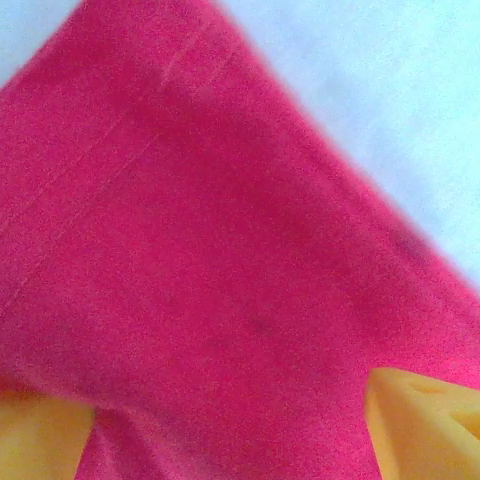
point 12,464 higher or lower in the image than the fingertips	lower
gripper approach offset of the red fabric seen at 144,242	7 mm
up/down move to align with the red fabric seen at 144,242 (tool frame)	35 mm up
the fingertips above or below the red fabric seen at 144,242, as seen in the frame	below
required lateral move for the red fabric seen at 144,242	left
